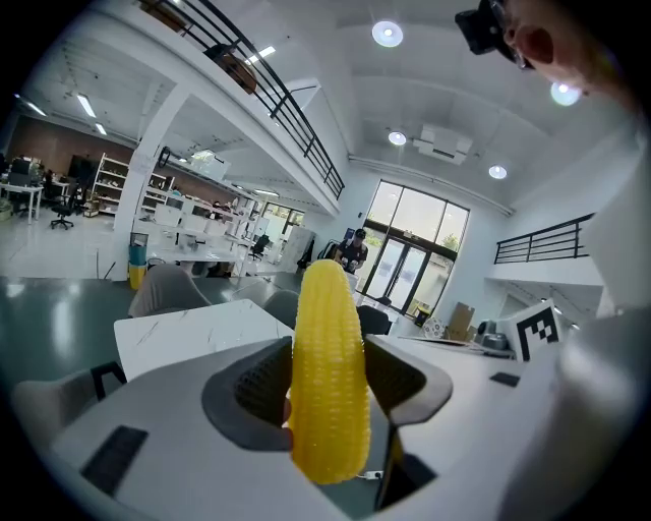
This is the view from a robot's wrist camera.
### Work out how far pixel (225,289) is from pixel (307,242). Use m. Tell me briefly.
Straight-line distance, pixel (225,289) to pixel (307,242): 3.412 m.

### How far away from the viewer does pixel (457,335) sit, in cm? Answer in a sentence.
Pixel (457,335) lies at roughly 352.3 cm from the camera.

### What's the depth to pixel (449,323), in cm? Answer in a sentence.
The z-distance from the camera to pixel (449,323) is 395.3 cm.

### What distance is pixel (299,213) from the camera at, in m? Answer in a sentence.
Pixel (299,213) lies at roughly 6.153 m from the camera.

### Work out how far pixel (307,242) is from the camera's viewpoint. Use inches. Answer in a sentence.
Pixel (307,242) has a depth from the camera of 207.8 in.

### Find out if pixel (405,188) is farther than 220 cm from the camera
yes

